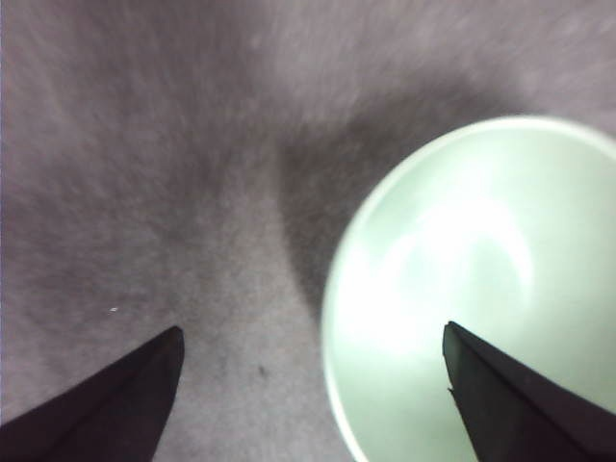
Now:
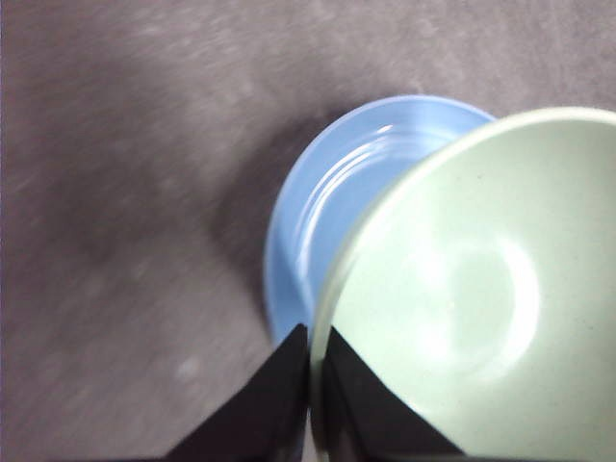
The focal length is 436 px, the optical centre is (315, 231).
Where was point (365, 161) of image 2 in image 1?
out of view
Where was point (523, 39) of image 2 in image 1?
out of view
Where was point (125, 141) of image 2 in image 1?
out of view
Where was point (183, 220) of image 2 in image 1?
out of view
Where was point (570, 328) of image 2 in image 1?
out of view
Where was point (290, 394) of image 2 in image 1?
on the gripper
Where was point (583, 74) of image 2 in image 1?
out of view
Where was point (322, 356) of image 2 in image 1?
on the gripper
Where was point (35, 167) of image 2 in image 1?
out of view
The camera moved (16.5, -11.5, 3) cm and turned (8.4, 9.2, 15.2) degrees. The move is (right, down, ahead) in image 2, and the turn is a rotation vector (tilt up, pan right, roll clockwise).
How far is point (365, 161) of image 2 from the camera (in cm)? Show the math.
Same point in image 1: out of view, so can't triangulate
Depth: about 25.3 cm
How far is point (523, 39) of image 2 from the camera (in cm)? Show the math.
Same point in image 1: out of view, so can't triangulate
Depth: about 32.5 cm
